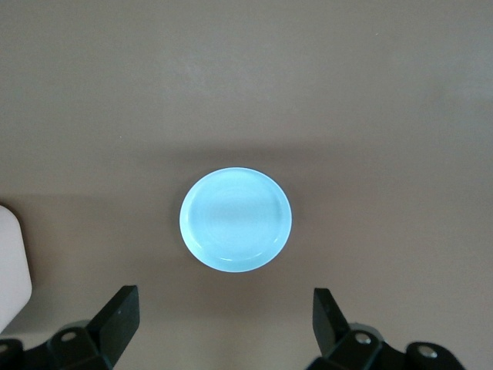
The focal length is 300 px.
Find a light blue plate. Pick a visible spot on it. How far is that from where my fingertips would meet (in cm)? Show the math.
Where the fingertips would meet: pixel (228, 294), depth: about 16.4 cm
Light blue plate: pixel (235, 215), depth: about 50.6 cm
Forward = object depth - fingertip depth = 50.6 - 16.4 = 34.2 cm
Right of the fingertips: about -1.1 cm
Down from the fingertips: about -1.0 cm
Distance = sqrt(forward^2 + right^2 + down^2) = sqrt(34.2^2 + (-1.1)^2 + (-1.0)^2) = 34.2 cm
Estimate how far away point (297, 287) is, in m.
0.551
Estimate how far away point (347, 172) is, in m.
0.503
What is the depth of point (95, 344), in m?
0.109
